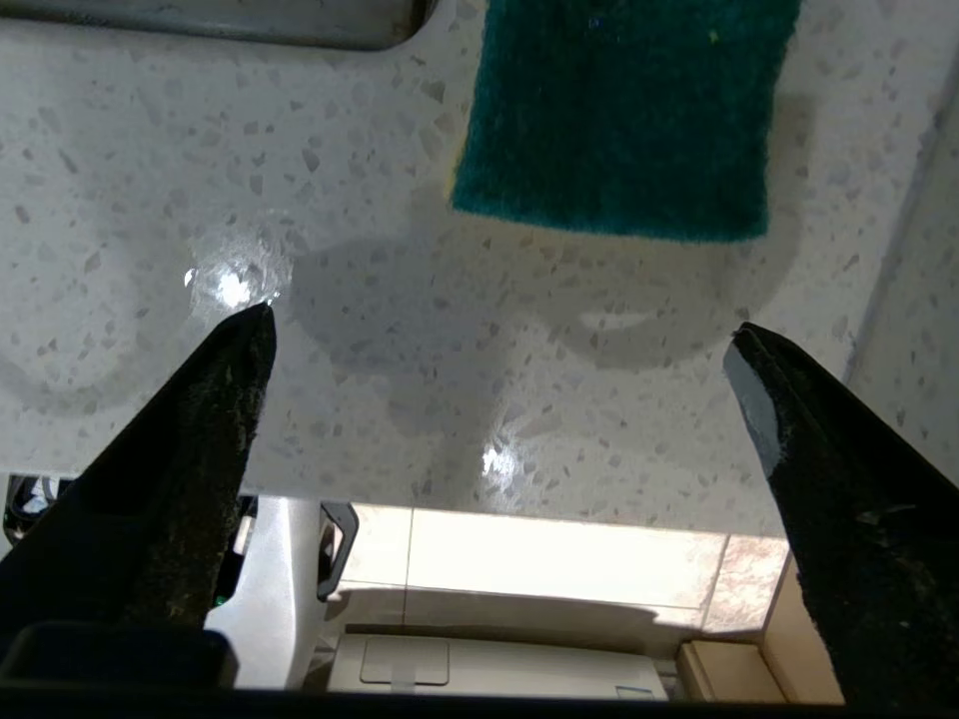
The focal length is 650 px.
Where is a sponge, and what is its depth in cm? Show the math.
Position in the image: (622, 121)
Edges: (474, 94), (770, 124)
Apparent size = √((770 − 474)² + (124 − 94)²) = 298 px
Real size ≈ 5.7 cm
Depth = focal length × real size ÷ apparent size = 650 × 5.7 ÷ 298 = 12.4 cm
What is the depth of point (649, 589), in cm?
118.8
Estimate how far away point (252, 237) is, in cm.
13.9
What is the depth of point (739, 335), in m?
0.118
